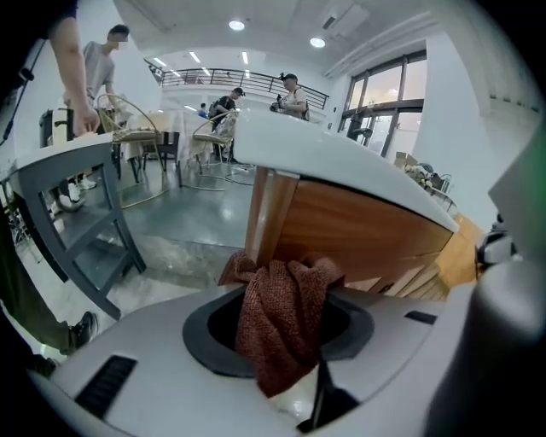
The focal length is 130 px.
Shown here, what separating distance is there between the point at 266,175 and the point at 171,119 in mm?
1171

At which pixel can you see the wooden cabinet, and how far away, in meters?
[359, 230], 0.104 meters

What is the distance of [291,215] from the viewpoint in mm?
91

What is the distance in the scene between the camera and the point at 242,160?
0.206ft

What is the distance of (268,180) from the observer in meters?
0.083

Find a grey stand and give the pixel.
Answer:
[85, 222]

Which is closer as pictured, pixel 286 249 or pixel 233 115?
pixel 286 249

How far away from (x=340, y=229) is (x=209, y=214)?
2.572 ft

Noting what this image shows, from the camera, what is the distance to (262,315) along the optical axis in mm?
74

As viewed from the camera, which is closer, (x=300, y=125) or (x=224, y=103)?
(x=300, y=125)

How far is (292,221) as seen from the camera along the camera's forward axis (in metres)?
0.094

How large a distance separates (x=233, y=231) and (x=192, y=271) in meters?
0.340

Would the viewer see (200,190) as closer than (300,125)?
No

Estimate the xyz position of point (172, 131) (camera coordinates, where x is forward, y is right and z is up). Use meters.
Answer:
(0.697, -0.757, 0.653)

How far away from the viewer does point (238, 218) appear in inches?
30.07

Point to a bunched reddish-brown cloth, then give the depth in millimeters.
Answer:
(281,321), 73 millimeters

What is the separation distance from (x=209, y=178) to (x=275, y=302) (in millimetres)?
1461

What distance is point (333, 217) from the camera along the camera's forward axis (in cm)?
9.5

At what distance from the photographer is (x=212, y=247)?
555mm

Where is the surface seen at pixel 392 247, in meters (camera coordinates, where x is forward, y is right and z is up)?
(0.121, 0.140, -0.034)
